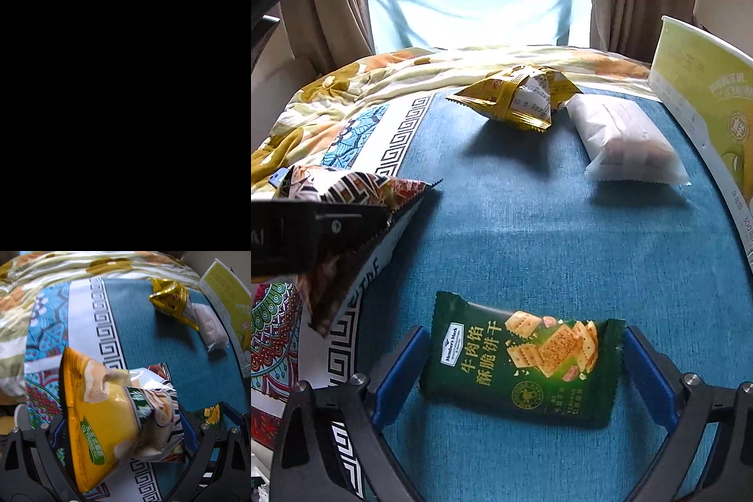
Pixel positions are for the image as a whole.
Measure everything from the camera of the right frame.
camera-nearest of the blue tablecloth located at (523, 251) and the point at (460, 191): blue tablecloth located at (523, 251)
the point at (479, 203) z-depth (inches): 6
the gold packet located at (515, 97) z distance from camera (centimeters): 15
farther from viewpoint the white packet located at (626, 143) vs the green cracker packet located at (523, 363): white packet
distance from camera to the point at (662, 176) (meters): 0.13
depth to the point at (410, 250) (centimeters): 14
